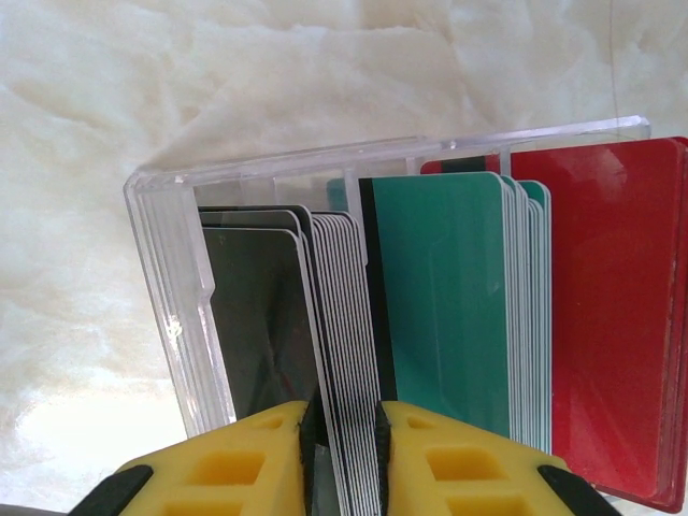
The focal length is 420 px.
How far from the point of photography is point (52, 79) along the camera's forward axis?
11.0cm

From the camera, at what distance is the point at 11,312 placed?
4.64 inches

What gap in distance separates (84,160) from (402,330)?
0.10 m

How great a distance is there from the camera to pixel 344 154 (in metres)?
0.14

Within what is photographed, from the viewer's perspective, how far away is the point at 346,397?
8.6 centimetres

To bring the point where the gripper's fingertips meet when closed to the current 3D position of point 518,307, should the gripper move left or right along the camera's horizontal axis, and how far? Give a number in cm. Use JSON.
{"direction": "right", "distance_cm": 3.7}

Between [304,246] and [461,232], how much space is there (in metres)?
0.04

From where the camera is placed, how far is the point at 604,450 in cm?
11.1

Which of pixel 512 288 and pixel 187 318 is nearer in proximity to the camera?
pixel 512 288

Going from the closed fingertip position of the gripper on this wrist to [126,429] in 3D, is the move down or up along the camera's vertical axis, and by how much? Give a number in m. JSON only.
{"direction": "down", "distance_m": 0.018}

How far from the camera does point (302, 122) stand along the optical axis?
0.13 metres

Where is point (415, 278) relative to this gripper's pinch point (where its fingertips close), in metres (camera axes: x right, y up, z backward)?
(0.017, 0.031, -0.010)

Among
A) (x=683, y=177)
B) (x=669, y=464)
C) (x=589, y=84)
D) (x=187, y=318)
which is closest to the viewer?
(x=683, y=177)

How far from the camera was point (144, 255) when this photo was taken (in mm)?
125

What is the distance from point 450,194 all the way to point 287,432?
5.9cm

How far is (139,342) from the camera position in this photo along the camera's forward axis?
130 mm

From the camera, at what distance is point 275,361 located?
9.5cm

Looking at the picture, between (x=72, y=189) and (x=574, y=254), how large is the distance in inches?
5.17

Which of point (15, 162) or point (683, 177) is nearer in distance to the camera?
point (683, 177)

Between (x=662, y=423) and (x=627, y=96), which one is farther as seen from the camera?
(x=627, y=96)

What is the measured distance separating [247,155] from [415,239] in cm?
6.0

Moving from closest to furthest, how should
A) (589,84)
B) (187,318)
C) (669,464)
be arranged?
(669,464), (187,318), (589,84)

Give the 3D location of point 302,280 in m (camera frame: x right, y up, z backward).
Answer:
(-0.008, -0.003, -0.080)

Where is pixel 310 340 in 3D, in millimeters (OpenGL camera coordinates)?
(-7, -15, -83)

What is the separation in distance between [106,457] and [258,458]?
0.10m

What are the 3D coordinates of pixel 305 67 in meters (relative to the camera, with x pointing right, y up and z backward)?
(-0.012, 0.060, -0.128)

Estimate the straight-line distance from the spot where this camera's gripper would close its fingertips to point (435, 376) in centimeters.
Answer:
2.5
